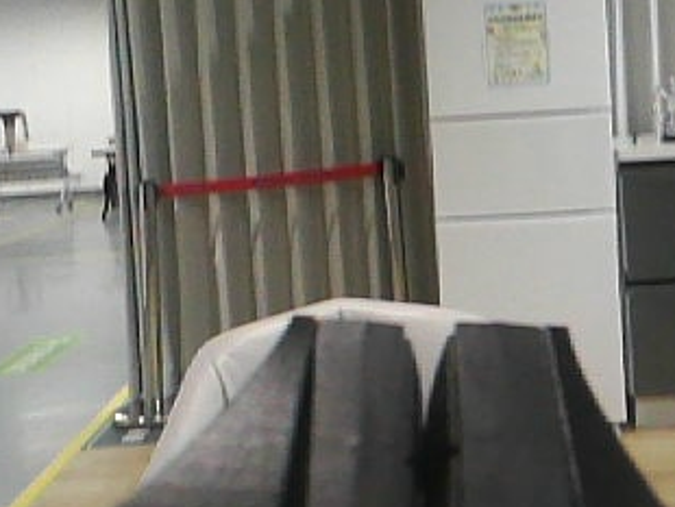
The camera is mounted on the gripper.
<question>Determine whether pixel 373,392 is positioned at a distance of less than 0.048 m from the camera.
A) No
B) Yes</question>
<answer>A</answer>
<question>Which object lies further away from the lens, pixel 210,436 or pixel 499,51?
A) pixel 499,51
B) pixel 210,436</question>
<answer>A</answer>
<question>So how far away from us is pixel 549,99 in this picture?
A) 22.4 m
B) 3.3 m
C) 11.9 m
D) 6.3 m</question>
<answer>B</answer>
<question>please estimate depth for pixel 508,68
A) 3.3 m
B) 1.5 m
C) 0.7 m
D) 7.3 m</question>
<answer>A</answer>
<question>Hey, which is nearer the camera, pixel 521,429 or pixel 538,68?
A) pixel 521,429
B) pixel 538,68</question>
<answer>A</answer>
